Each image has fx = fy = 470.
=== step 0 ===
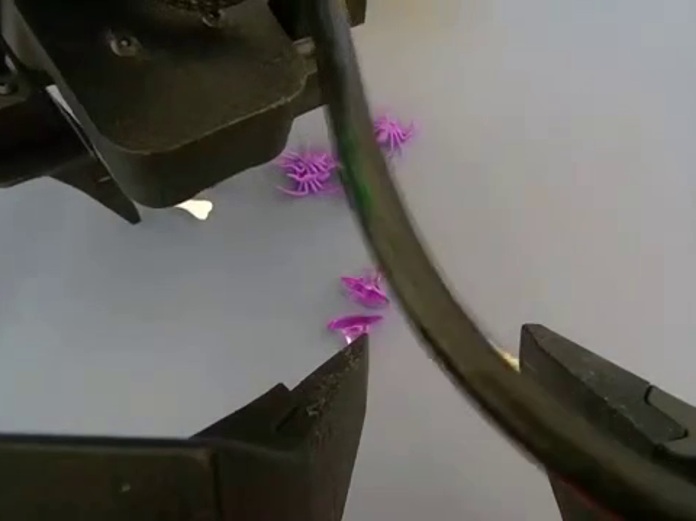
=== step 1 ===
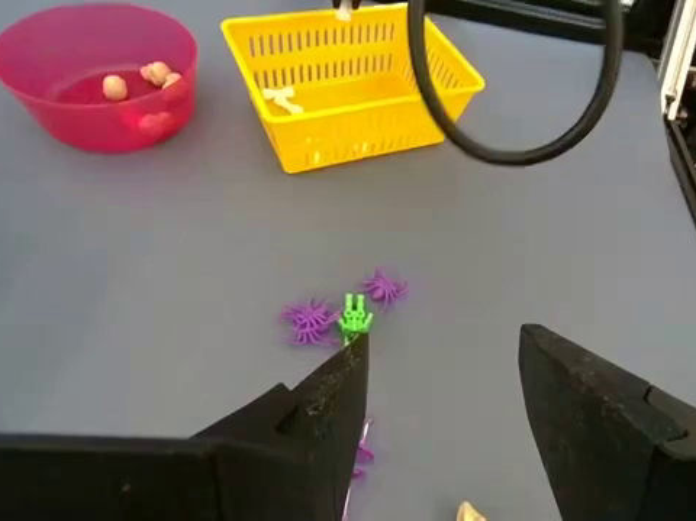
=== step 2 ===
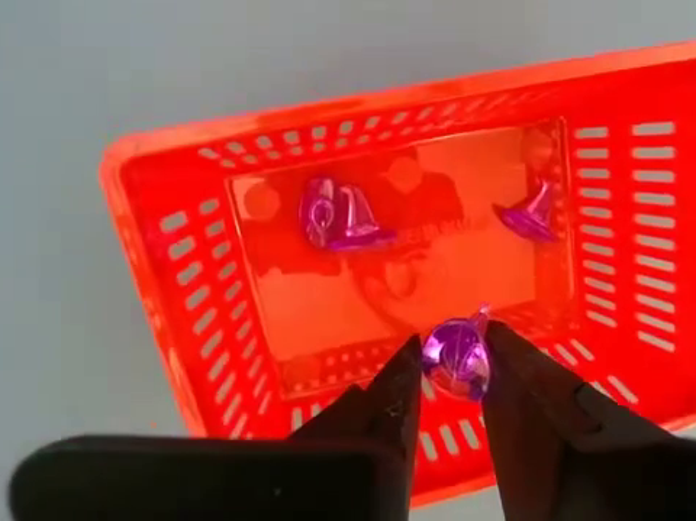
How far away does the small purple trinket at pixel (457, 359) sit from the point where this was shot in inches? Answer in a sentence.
The range from the camera to the small purple trinket at pixel (457, 359) is 3.7 inches.
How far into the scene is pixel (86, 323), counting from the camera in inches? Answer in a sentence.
The camera sees pixel (86, 323) at a depth of 6.7 inches.
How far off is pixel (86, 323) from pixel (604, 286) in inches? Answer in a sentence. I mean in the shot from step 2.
The distance from pixel (604, 286) to pixel (86, 323) is 7.2 inches.
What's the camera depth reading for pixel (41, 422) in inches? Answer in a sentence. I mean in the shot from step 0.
The distance from the camera to pixel (41, 422) is 7.5 inches.
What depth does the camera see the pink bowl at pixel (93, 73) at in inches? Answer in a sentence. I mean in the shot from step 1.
The pink bowl at pixel (93, 73) sits 14.4 inches from the camera.
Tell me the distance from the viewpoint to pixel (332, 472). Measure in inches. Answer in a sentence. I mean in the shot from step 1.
Measured from the camera, pixel (332, 472) is 2.8 inches away.
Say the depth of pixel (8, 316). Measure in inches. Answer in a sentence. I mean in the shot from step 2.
The camera depth at pixel (8, 316) is 6.5 inches.
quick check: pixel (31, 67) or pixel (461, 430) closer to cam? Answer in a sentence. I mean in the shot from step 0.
Pixel (31, 67) and pixel (461, 430) differ in depth, and the closer of them is pixel (31, 67).
